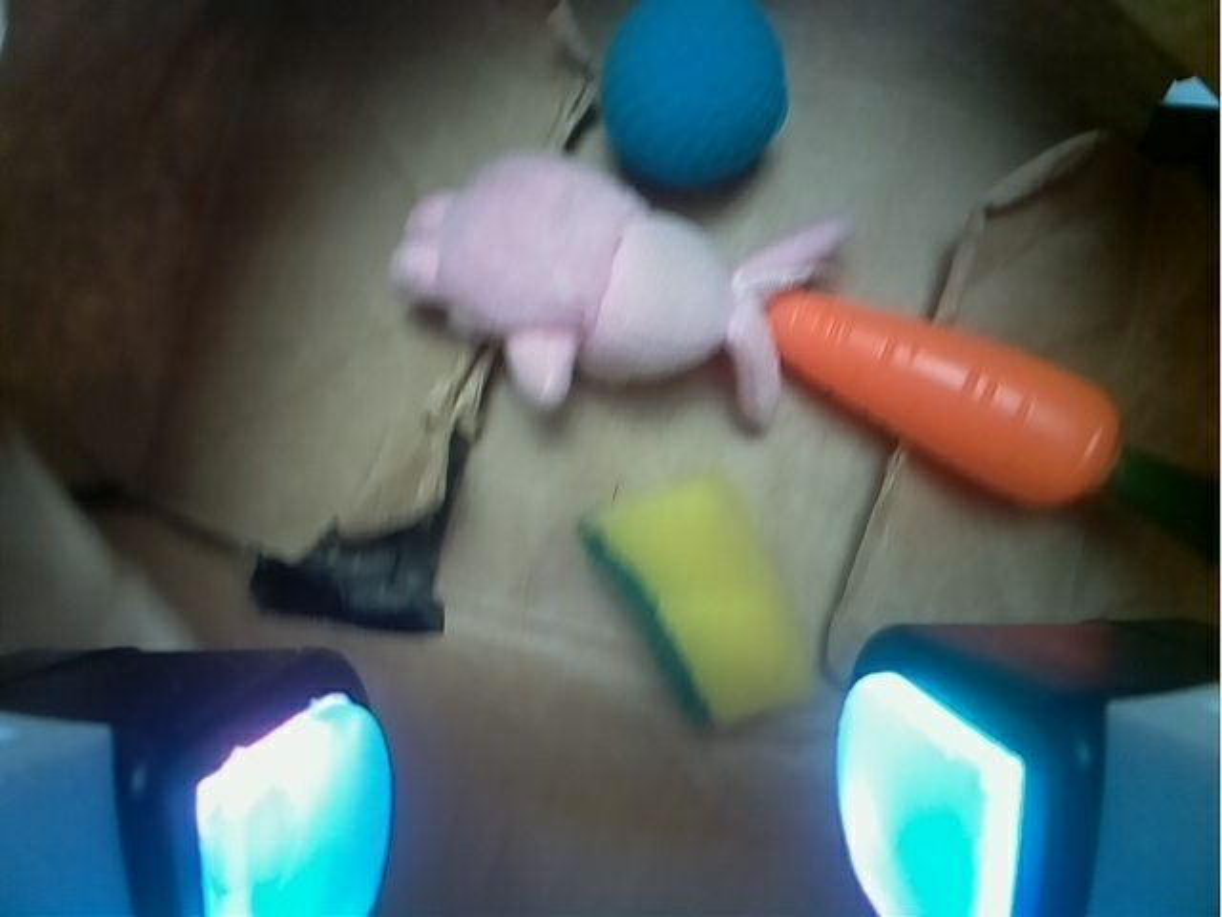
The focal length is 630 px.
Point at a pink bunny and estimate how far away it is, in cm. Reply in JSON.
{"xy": [545, 258], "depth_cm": 12.2}
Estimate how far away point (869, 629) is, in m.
0.151
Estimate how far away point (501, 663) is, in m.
0.161
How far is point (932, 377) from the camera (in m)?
0.132
